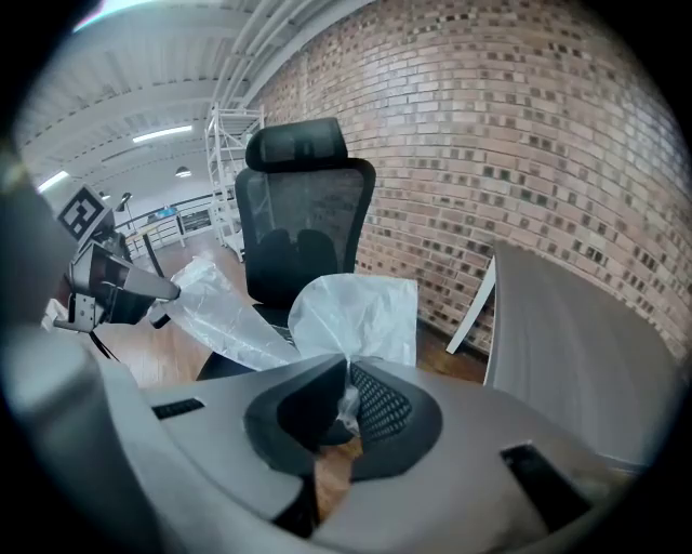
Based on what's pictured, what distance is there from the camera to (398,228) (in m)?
0.938

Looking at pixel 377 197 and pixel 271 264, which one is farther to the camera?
pixel 377 197

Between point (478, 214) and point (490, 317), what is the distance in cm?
55.2

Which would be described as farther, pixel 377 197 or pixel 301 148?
pixel 377 197

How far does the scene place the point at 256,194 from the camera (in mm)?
505

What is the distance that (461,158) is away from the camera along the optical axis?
55.7 centimetres

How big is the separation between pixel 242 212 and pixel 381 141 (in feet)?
2.762

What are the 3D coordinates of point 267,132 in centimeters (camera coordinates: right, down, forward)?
(-25.8, -46.3, 40.3)

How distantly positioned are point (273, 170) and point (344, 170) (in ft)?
0.816

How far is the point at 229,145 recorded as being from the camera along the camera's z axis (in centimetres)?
150.4

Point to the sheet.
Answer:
[362,308]

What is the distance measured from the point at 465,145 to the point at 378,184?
1.703 feet

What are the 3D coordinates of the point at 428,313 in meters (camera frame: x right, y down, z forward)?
(0.549, 0.267, 0.989)

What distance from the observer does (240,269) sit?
6.621 ft

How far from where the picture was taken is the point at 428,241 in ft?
2.739

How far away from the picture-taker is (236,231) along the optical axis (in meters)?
2.469

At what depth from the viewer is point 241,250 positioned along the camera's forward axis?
91.16 inches

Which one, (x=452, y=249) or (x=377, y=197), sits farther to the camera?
(x=377, y=197)
